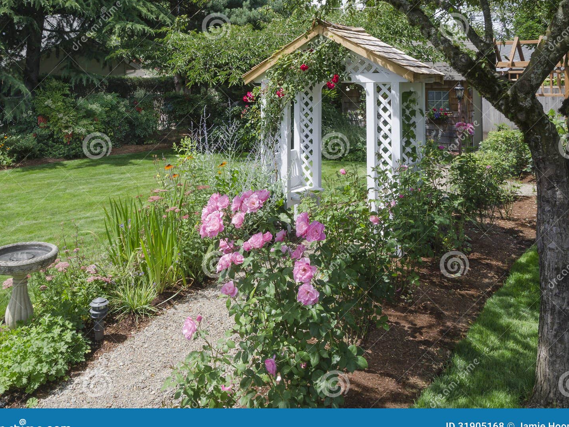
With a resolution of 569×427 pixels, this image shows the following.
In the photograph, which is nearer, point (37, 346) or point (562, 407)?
point (562, 407)

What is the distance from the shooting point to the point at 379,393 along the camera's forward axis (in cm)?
325

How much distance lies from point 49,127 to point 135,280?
9509 mm

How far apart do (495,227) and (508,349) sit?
3.33m

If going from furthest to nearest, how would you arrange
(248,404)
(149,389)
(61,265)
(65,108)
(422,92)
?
(65,108) → (422,92) → (61,265) → (149,389) → (248,404)

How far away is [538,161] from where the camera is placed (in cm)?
288

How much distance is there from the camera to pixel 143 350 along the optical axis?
13.1 ft

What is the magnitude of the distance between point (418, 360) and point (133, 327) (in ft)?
7.58

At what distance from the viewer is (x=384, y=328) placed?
3.35 meters

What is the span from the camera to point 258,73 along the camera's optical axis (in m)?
6.80

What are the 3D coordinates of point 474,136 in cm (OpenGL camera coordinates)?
(536, 217, -1500)

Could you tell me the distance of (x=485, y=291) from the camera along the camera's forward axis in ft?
16.0

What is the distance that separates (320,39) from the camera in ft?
20.2

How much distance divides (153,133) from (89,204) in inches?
276

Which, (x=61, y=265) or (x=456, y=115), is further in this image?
(x=456, y=115)

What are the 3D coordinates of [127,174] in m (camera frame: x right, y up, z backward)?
(-3.22, 0.79, -10.79)

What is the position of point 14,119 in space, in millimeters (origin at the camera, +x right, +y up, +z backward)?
(-6622, 2303, -12883)

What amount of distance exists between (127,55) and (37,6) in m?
2.70

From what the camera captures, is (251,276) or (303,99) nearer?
(251,276)

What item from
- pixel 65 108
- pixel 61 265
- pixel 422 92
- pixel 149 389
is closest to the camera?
pixel 149 389

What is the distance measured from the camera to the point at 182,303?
4828mm

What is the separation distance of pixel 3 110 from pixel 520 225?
11737mm

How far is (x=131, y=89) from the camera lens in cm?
1533
